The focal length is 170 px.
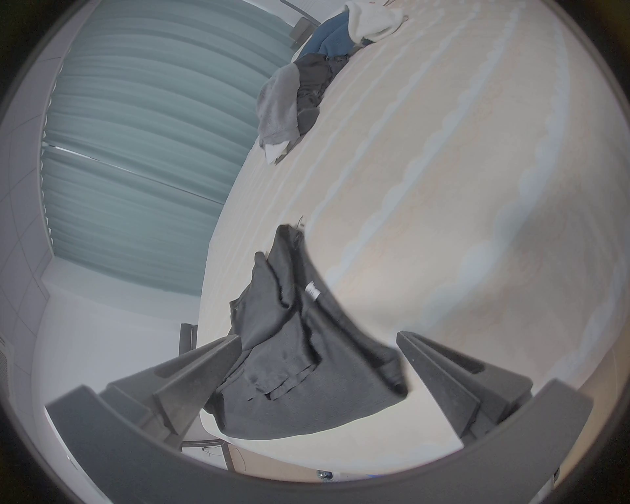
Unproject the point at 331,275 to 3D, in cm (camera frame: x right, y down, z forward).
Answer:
(1.6, 2.1, 15.3)

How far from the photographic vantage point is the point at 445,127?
0.093 metres

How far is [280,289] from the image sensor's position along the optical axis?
0.605ft

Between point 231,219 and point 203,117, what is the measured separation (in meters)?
1.098

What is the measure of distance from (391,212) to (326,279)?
81 mm

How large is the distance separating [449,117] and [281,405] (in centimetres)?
30.6

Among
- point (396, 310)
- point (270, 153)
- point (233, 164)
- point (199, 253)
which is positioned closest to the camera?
point (396, 310)

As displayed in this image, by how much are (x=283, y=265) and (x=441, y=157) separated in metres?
0.176

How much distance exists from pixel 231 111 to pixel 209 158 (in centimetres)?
44.7

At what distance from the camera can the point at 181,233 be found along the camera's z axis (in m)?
1.577

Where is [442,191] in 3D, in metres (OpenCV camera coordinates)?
(0.084, -0.040, 0.091)

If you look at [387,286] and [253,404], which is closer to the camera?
[387,286]

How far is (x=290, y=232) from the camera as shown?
0.705 ft

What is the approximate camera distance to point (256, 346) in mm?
210

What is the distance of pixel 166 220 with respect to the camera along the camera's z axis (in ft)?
4.635

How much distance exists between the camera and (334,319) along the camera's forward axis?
5.14 inches

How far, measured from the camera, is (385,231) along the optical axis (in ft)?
0.396

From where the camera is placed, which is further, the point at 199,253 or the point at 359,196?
the point at 199,253

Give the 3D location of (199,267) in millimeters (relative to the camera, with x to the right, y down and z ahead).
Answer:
(-1492, 192, 1962)

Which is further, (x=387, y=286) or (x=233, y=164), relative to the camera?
(x=233, y=164)

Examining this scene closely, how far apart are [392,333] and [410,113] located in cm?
19.0

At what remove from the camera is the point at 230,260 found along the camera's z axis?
495 millimetres

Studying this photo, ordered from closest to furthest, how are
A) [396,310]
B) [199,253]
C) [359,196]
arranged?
[396,310] < [359,196] < [199,253]
